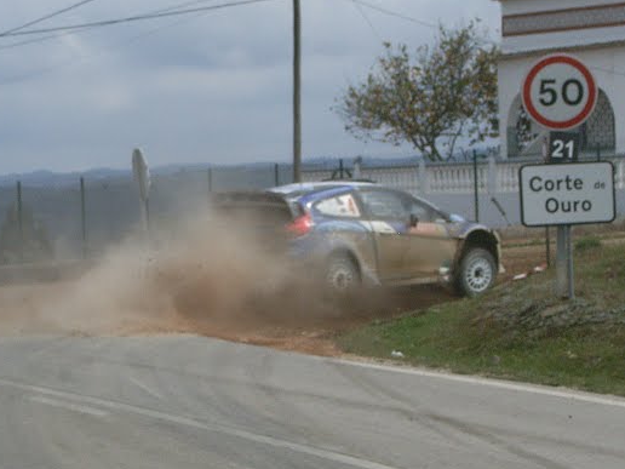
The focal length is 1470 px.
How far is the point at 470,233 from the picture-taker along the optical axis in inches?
861

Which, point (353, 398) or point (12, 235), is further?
point (12, 235)

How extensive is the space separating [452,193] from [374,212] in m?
19.6

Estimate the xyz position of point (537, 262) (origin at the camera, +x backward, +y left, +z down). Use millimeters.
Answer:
(-25734, -3896, 488)

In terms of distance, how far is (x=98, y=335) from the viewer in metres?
18.7

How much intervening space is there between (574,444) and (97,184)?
2722 centimetres

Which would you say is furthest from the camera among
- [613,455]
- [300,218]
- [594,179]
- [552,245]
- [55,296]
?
[552,245]

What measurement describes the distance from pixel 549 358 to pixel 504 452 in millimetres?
5007

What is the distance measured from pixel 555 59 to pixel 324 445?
250 inches

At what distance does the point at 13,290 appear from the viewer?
90.1ft

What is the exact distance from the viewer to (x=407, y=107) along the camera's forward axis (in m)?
59.5

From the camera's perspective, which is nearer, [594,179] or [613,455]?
[613,455]

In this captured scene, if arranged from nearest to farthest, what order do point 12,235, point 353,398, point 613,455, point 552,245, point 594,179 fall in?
point 613,455 < point 353,398 < point 594,179 < point 552,245 < point 12,235

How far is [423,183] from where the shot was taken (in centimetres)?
4055

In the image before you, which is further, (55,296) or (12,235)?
(12,235)

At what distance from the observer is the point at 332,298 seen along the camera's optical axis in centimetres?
1993

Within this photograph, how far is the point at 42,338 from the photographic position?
60.6ft

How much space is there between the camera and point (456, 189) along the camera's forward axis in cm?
3993

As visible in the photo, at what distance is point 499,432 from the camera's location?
35.5 feet

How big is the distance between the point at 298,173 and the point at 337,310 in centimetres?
1698

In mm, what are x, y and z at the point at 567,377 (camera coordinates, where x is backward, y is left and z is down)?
(-13764, -2369, 1332)

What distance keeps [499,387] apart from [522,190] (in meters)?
2.75

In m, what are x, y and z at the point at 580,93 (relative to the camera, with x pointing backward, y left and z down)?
(-15.24, -2.74, -1.43)
